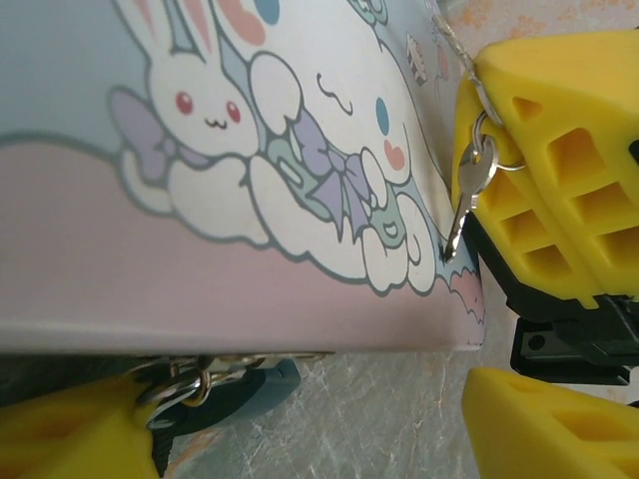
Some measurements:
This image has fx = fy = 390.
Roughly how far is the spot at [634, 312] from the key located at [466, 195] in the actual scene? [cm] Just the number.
5
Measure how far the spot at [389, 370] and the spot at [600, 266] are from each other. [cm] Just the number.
15
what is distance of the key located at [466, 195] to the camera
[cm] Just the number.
9
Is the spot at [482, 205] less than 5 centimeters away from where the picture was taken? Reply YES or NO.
NO
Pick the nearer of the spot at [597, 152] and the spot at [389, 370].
spot at [597, 152]
